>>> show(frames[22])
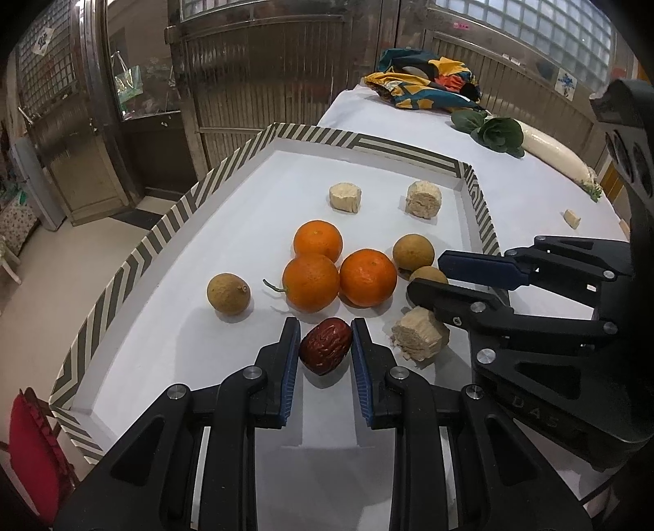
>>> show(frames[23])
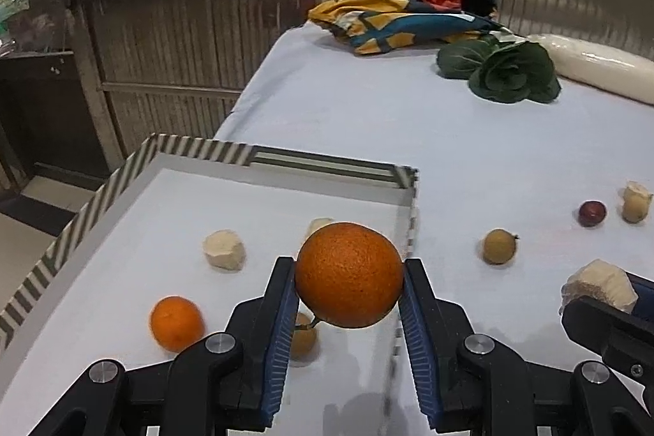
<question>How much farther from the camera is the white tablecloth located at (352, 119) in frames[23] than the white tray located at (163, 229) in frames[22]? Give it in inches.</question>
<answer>10.0 in</answer>
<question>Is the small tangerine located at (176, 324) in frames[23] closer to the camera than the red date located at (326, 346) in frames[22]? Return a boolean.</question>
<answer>false</answer>
